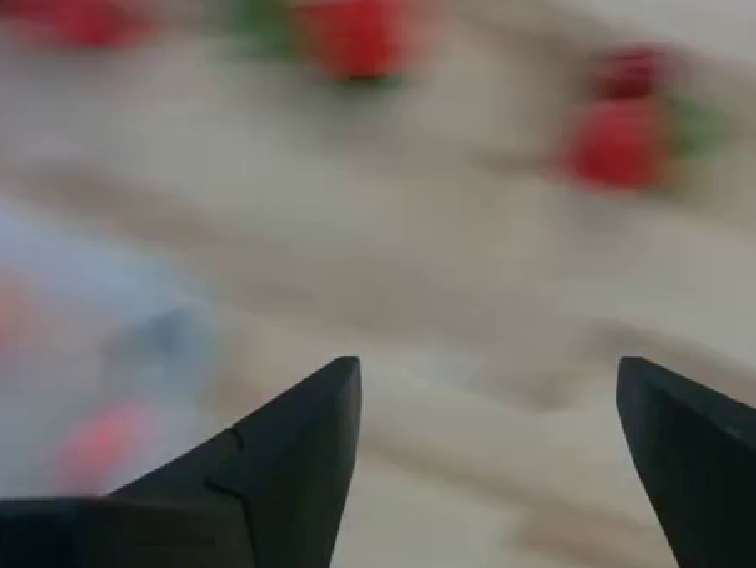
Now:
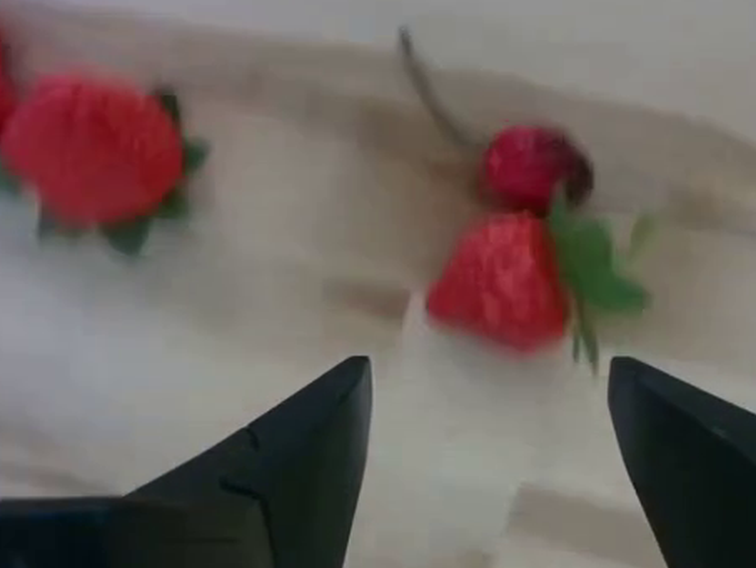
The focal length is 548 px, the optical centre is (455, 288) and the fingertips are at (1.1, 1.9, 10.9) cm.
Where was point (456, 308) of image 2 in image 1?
[568, 165]
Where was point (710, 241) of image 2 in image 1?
out of view
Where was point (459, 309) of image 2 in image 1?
[571, 166]
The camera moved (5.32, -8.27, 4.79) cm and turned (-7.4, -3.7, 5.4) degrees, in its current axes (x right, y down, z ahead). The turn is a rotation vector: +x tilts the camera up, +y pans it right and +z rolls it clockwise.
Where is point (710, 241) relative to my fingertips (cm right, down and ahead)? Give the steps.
In image 1: out of view, so can't triangulate
Depth ≈ 13.6 cm
Right of the camera = (x − centre x) × depth ÷ focal length = (710 − 455) × 13.6 ÷ 548 = 6.3 cm
Down from the camera = (y − centre y) × depth ÷ focal length = (241 − 288) × 13.6 ÷ 548 = -1.2 cm
Offset = (right, down, depth) − fingertips = (6.3, -1.2, 13.6) − (1.1, 1.9, 10.9) = (5.2, -3.1, 2.7) cm
Between the fingers? no
